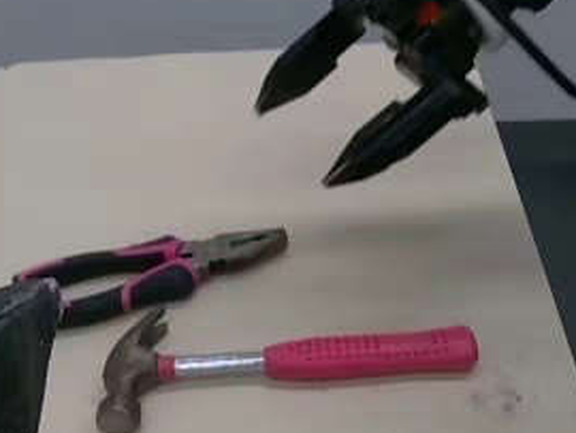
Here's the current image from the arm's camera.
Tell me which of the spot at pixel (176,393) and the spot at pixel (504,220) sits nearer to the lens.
spot at pixel (176,393)
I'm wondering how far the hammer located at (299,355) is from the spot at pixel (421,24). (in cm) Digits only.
16.2
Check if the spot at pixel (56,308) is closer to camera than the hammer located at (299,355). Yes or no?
yes
